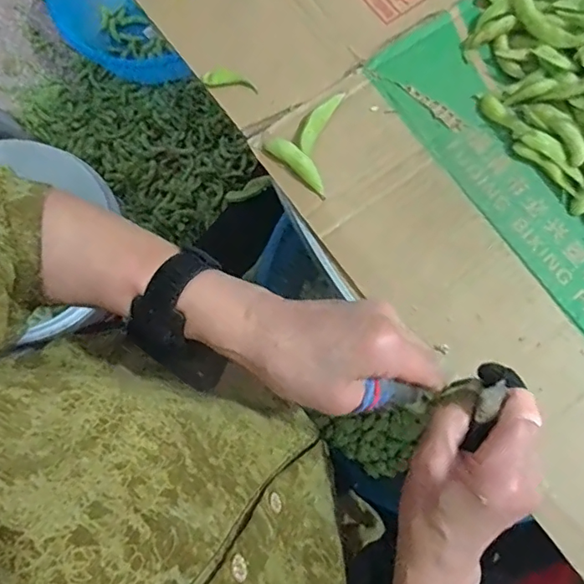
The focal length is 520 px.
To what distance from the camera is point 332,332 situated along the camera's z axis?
29.2cm

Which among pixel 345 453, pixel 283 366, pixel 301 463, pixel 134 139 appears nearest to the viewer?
pixel 283 366

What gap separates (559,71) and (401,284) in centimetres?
21.3

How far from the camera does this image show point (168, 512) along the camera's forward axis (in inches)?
9.20

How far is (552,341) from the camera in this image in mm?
386

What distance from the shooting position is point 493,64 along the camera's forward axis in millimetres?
435

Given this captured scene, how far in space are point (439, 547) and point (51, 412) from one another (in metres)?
0.222

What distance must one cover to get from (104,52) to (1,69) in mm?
257

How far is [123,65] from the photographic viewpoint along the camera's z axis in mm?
1245

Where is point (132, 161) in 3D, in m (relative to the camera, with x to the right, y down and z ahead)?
(-0.346, -0.285, 1.126)

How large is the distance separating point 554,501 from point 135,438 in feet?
0.974

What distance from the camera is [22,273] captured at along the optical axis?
1.018ft

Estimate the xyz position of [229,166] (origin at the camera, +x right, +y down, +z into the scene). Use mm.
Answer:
(-137, -276, 1136)

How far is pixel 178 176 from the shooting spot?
110.9 centimetres

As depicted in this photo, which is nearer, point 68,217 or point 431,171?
point 68,217

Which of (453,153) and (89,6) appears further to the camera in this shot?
(89,6)

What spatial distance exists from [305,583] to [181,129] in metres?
1.056

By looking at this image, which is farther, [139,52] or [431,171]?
[139,52]

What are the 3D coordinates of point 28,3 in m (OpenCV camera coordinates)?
(-0.660, -0.721, 1.296)

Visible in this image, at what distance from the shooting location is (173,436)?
268 mm

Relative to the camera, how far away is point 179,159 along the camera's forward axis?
3.713 ft

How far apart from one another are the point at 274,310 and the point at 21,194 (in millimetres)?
170

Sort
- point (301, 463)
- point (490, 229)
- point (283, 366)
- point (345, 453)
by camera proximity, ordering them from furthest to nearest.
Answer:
point (345, 453) > point (490, 229) > point (301, 463) > point (283, 366)
